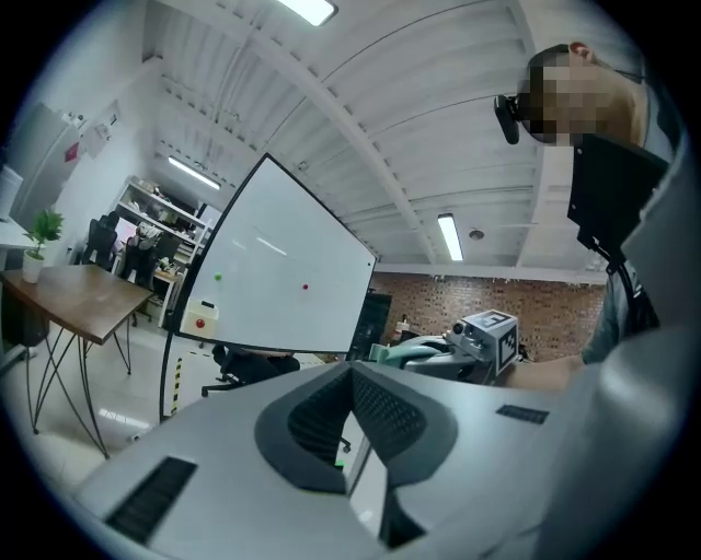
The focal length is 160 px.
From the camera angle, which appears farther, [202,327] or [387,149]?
[387,149]

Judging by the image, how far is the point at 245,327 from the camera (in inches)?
29.48

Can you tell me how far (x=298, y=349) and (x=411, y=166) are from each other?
2522mm

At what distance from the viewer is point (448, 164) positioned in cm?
173.7

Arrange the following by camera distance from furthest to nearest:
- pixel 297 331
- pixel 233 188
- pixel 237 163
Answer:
1. pixel 233 188
2. pixel 237 163
3. pixel 297 331

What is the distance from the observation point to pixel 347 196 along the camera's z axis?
297.2cm

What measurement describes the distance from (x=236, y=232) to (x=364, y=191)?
255.2cm

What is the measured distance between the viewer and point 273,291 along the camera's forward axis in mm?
870

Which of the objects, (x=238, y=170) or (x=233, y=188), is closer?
(x=238, y=170)

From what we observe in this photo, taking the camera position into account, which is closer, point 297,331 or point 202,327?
point 202,327

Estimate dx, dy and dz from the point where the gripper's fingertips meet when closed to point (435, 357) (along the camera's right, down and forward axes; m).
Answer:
(0.110, 0.062, 0.096)

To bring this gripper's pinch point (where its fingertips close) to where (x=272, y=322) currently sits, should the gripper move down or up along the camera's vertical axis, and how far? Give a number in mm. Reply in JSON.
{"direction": "down", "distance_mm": 212}

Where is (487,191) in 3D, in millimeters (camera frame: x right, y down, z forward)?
(1963, -1216, 1841)

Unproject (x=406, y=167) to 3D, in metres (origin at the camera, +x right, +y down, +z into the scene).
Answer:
(0.768, -1.521, 2.022)

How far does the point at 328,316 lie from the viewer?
48.34 inches

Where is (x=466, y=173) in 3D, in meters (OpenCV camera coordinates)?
(1.519, -1.371, 1.740)

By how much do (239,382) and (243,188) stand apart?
184.9 cm

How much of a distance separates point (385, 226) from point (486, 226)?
6.837ft

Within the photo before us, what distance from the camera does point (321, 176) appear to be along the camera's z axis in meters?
2.63

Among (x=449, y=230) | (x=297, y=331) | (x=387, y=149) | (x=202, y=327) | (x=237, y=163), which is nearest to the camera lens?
(x=202, y=327)

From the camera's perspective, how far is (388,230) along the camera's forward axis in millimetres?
3699

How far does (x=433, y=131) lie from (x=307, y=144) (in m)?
1.73

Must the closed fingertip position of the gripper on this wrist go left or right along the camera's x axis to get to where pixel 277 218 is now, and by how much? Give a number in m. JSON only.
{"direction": "left", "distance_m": 0.429}

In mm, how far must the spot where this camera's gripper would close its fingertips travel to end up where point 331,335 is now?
1253

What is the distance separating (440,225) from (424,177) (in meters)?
0.75

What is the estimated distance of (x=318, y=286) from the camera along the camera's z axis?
1132mm

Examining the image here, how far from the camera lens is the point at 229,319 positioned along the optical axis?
682 mm
